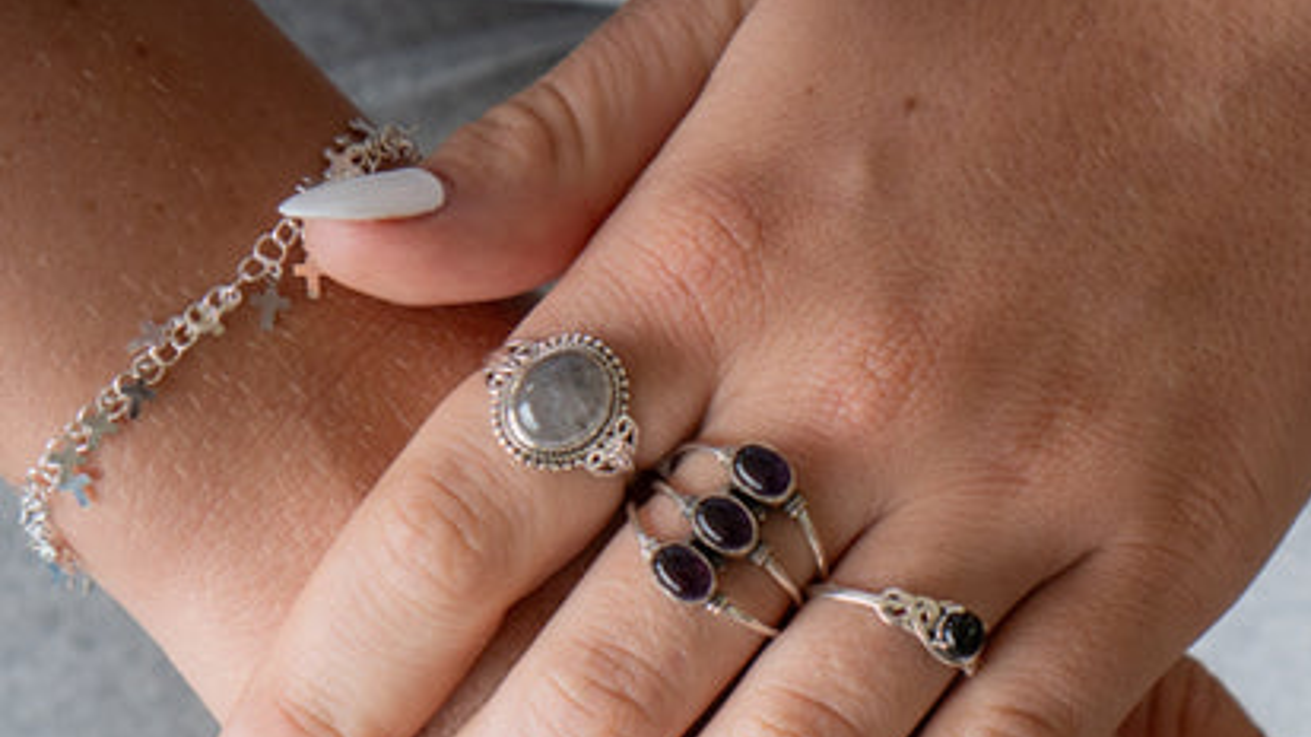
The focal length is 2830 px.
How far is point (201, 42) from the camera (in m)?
0.334
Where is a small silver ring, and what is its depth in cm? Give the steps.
Pixel: (922, 621)
Endpoints: (814, 589), (985, 646)
Size in the image = √((985 - 814)² + (646 - 589)²) = 180 px
True size ≈ 2.0 cm
Distance = focal length · true size / size in the image = 2830 · 2.0 / 180 = 31.4 cm
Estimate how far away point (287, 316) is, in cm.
32.7
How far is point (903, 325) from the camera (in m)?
0.319
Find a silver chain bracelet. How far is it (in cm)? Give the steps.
Pixel: (182, 341)
Endpoints: (20, 525), (392, 125)
Size in the image = √((392 - 20)² + (525 - 125)²) = 546 px
True size ≈ 6.2 cm
Distance = focal length · true size / size in the image = 2830 · 6.2 / 546 = 32.1 cm
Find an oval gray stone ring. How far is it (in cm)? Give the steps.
Pixel: (563, 405)
Endpoints: (496, 354), (633, 459)
Size in the image = √((633 - 496)² + (459 - 354)²) = 173 px
True size ≈ 1.9 cm
Distance = focal length · true size / size in the image = 2830 · 1.9 / 173 = 31.1 cm
